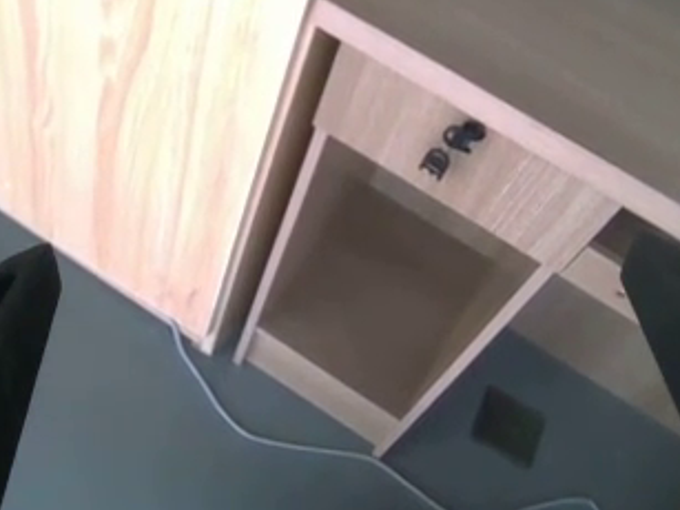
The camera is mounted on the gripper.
Input: Give the depth of the point at <171, 29> relative to the camera.
Output: 75.8 centimetres
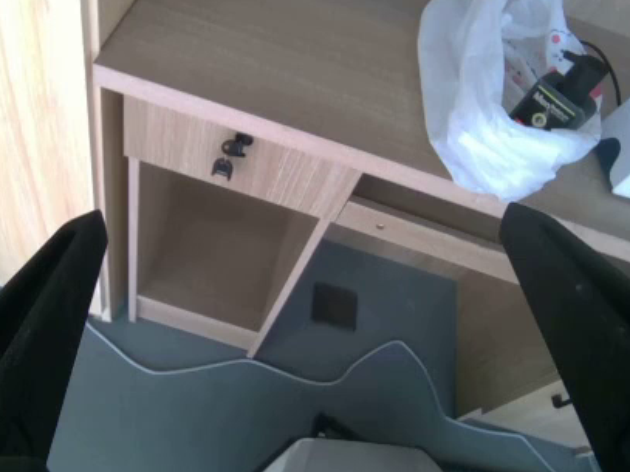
Input: Give the depth of the point at <545, 438> relative to the camera.
Output: 122.9 centimetres
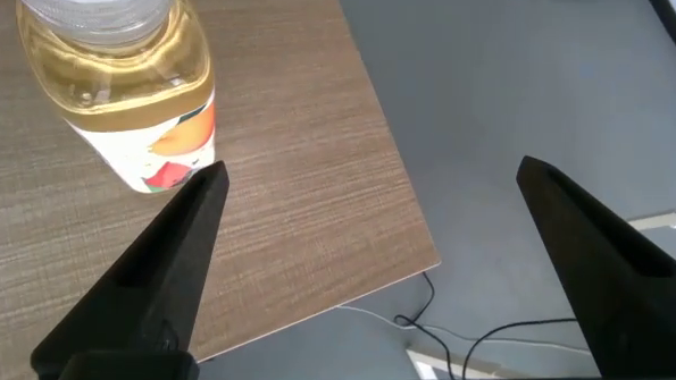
Input: Give the depth of the point at <628, 161> relative to the camera.
Output: 146.5 centimetres
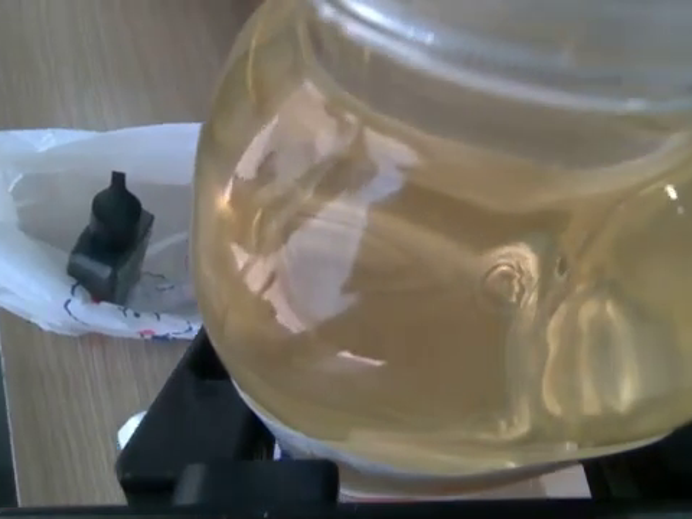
Input: Give the depth of the point at <167, 263> relative to the camera.
Output: 46.2 centimetres
